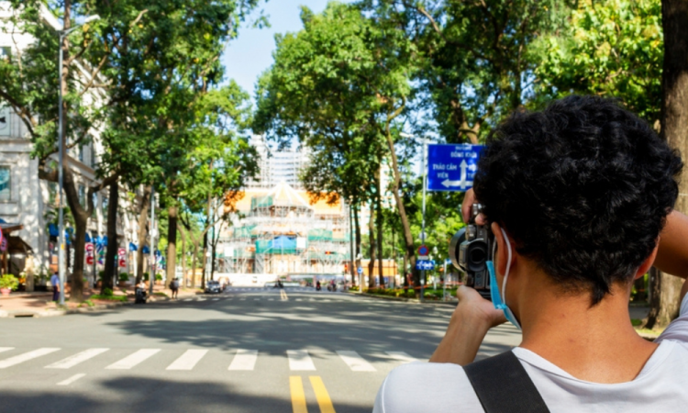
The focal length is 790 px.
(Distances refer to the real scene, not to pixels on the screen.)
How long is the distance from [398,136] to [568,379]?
3579 cm

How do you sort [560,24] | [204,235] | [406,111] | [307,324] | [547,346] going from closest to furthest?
[547,346] → [307,324] → [560,24] → [406,111] → [204,235]

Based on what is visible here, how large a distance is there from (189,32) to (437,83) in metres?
9.48

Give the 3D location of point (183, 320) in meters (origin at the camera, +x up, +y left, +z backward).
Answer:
(-3.15, 4.44, -21.86)

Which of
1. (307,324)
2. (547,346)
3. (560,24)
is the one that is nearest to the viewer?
(547,346)

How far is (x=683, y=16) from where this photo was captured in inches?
599

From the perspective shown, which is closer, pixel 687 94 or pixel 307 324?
pixel 687 94

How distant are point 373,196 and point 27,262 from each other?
19.3 metres

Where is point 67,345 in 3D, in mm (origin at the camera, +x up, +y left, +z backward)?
(-2467, 4910, -14078)

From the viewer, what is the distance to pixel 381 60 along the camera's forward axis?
106 feet

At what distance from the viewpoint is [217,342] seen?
580 inches

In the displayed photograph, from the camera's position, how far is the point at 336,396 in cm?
848

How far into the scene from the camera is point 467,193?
2025 mm

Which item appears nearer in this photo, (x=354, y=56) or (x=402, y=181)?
(x=354, y=56)

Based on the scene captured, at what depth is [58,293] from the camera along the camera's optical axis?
99.1 ft

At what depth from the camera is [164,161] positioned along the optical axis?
28.7 m

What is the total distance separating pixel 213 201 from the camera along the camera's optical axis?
62281 mm

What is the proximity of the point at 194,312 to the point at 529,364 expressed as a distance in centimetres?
2622

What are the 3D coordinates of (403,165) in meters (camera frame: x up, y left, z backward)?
(2.14, -3.10, -41.50)

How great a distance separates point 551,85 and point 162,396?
19.1 metres

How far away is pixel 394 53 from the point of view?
31.6 metres

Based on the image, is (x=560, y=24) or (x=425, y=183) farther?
(x=425, y=183)

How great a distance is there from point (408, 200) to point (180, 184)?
12.5 meters
